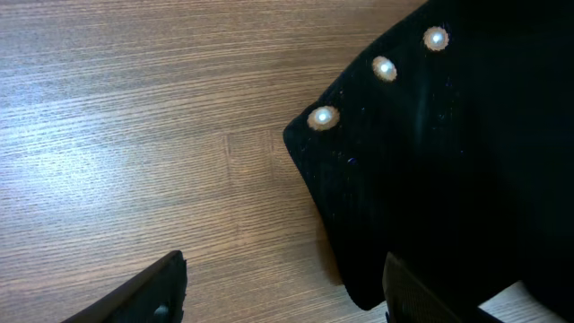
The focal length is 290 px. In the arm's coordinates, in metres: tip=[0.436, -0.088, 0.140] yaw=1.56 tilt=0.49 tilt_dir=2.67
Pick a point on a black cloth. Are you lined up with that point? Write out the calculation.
Black cloth: pixel (437, 171)
Where the gripper would land: (243, 198)
Offset right in the image ~ 0.169 m
Offset up in the image ~ 0.024 m
Image right, in the arm's axes = (cos(yaw), sin(yaw)) = (cos(1.56), sin(1.56)) = (0.011, 1.000)
Image up, in the arm's axes = (-sin(yaw), cos(yaw)) = (-1.000, 0.011)
Move = offset right * image right + offset up * image up = 0.169 * (0.011, 1.000) + 0.024 * (-1.000, 0.011) = (-0.022, 0.169) m
Goal = tip + move = (0.436, -0.088) + (-0.022, 0.169) = (0.414, 0.081) m
Distance to move = sqrt((-0.022)**2 + 0.169**2) = 0.170 m
Lined up (within 0.02 m)? 0.170 >= 0.02, so no
